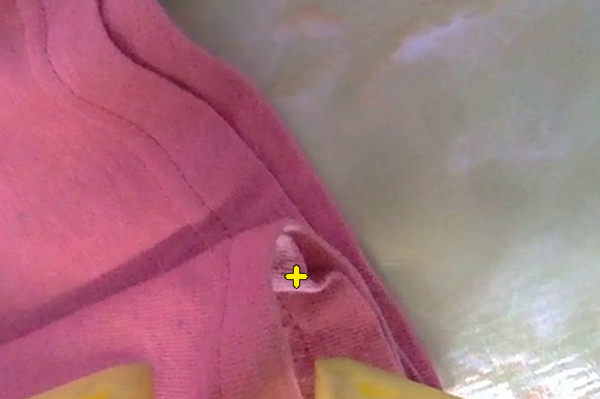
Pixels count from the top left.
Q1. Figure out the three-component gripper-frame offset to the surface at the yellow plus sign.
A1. Should be 12mm right, 4mm up and 23mm forward.

